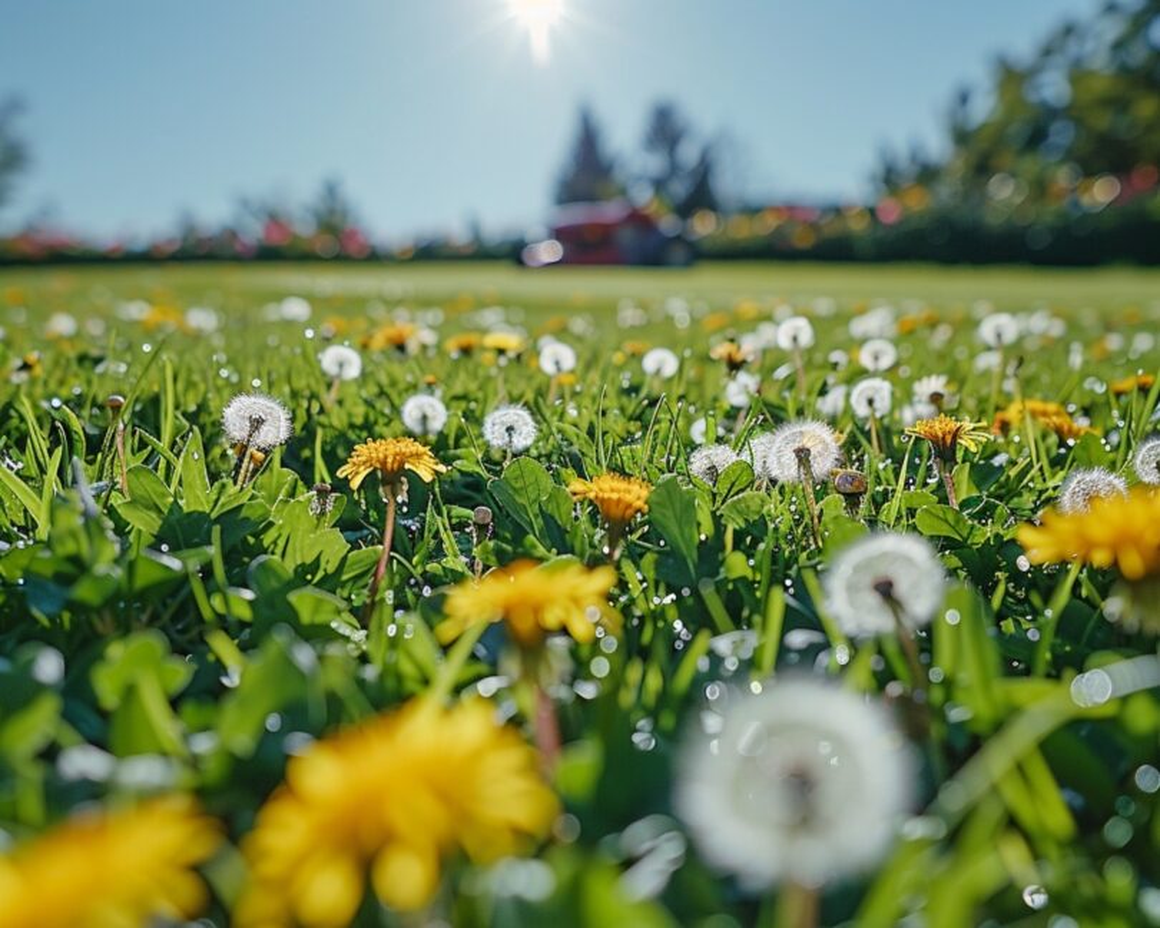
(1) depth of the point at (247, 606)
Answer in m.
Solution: 0.483
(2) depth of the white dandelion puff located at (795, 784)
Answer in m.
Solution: 0.341
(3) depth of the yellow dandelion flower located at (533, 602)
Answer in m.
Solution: 0.403
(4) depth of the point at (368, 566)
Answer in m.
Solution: 0.525
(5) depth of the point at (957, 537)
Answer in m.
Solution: 0.556
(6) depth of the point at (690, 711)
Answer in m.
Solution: 0.435
